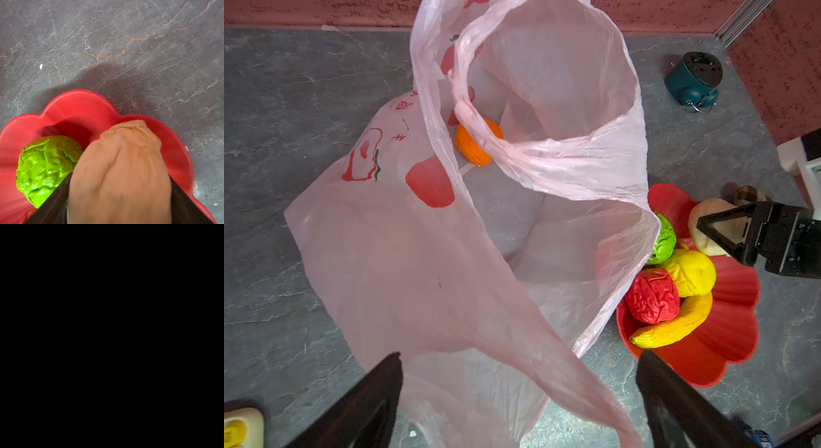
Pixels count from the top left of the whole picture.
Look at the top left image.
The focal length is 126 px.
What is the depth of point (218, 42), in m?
0.149
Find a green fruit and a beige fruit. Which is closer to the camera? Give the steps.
Green fruit: at (43, 166), depth ≈ 11.6 cm
Beige fruit: at (121, 164), depth ≈ 7.2 cm
Comparison: 7.2 < 11.6
Answer: beige fruit
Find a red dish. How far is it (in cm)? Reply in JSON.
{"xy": [74, 108], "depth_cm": 14.1}
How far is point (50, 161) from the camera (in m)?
0.117
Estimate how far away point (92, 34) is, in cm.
18.2
